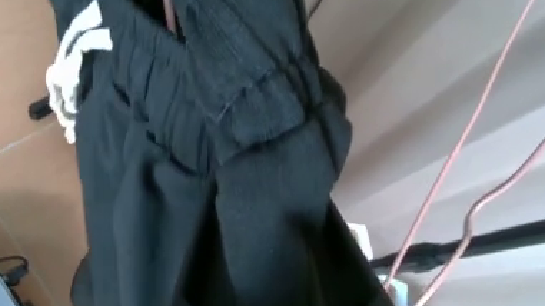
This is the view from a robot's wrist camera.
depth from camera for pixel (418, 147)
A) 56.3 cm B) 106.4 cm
B) 106.4 cm
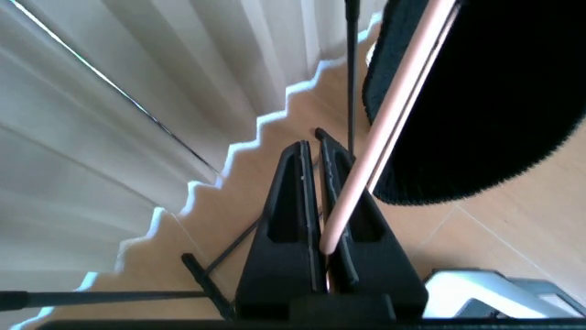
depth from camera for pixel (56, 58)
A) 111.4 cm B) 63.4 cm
B) 63.4 cm
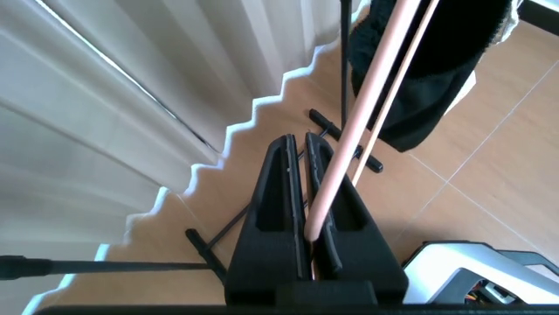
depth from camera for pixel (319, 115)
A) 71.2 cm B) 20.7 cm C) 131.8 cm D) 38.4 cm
C) 131.8 cm
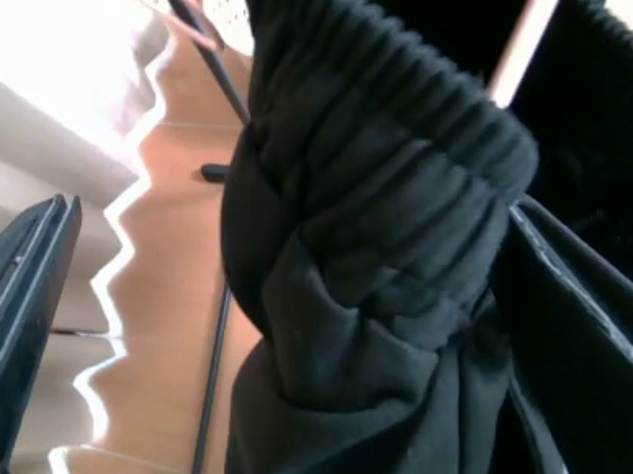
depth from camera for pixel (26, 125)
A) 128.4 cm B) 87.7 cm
B) 87.7 cm
